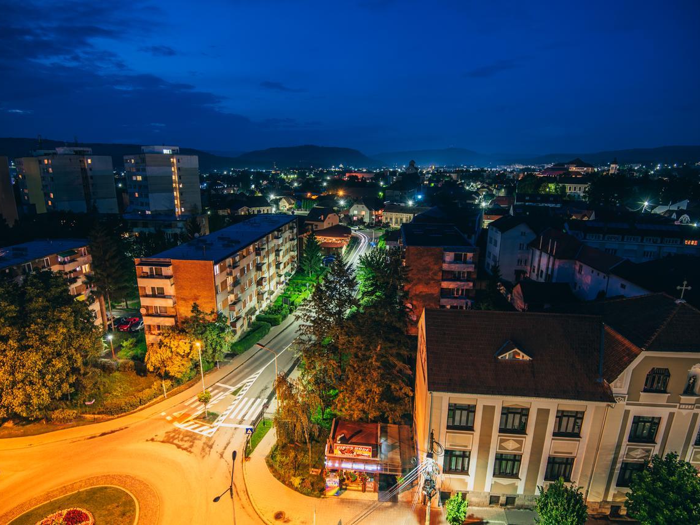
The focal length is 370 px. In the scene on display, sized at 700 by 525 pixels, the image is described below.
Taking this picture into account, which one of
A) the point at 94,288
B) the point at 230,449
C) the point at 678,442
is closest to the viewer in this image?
the point at 678,442

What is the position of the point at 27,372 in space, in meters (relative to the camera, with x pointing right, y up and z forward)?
(-25.13, -8.64, 29.66)

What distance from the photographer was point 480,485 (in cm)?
2420

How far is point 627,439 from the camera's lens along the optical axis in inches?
896

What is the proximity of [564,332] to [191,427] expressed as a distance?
3041 centimetres

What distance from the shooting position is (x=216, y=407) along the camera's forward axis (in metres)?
35.1

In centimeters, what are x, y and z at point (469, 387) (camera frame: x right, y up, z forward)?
(736, -767, 2261)

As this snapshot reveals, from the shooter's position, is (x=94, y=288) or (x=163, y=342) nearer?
(x=163, y=342)

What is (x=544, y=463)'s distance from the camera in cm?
2340

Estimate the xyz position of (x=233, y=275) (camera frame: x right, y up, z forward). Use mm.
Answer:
(-13946, -1537, 44929)

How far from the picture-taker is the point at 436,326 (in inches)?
964

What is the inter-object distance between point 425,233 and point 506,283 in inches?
695

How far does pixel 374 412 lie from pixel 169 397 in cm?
2101

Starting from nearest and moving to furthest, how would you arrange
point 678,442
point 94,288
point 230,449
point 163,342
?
point 678,442
point 230,449
point 163,342
point 94,288

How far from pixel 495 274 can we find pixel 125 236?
69879mm

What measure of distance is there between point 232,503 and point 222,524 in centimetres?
139

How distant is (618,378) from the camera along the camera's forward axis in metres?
21.8

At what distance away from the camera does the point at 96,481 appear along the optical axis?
26.6 m

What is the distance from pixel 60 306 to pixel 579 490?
42.6 metres

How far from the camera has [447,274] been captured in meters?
46.2

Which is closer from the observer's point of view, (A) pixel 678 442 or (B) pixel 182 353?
(A) pixel 678 442

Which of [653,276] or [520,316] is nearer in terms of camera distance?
[520,316]

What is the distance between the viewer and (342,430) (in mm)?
28153
